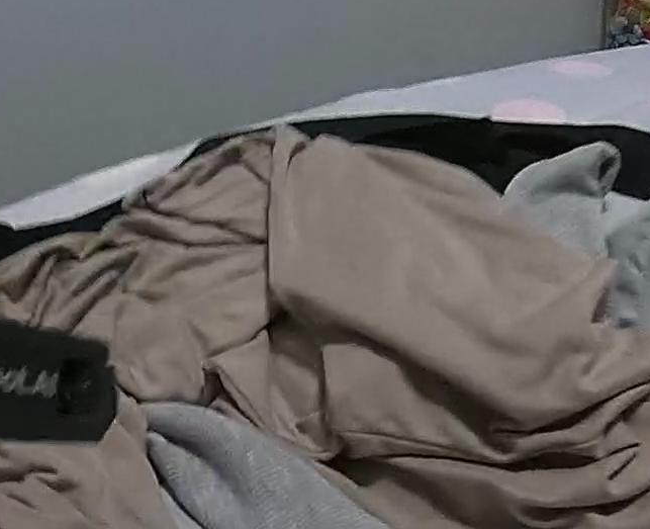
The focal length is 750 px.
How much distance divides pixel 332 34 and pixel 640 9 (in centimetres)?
86.9

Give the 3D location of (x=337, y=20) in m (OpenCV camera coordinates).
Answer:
(0.023, -0.509, 1.519)

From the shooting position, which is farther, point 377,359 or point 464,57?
point 464,57

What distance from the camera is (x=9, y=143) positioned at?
1259 millimetres

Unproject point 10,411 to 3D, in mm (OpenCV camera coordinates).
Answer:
(-49, 22, 110)

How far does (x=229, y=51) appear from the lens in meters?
1.42

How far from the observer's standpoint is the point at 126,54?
1318 mm

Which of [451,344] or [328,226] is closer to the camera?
[451,344]

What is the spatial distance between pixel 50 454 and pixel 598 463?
0.643ft

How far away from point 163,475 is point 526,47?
5.805ft

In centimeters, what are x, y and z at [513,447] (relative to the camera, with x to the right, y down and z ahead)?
(6.5, 6.2, 24.9)

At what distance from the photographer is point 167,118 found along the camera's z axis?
4.614ft

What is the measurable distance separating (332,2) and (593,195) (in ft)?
4.19

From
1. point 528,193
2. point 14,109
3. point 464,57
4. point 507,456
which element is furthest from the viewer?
point 464,57

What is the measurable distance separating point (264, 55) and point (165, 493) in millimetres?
1295

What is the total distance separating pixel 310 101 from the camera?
61.38 inches

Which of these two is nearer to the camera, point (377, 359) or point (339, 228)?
point (377, 359)

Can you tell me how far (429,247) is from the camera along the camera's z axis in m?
0.30

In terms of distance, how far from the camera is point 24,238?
463 millimetres

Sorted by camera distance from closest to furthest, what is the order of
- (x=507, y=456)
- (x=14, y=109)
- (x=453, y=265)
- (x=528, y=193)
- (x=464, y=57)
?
1. (x=507, y=456)
2. (x=453, y=265)
3. (x=528, y=193)
4. (x=14, y=109)
5. (x=464, y=57)

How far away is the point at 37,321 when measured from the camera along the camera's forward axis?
35.6 centimetres

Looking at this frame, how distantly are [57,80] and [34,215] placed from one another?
0.82 m

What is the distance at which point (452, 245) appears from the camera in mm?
306
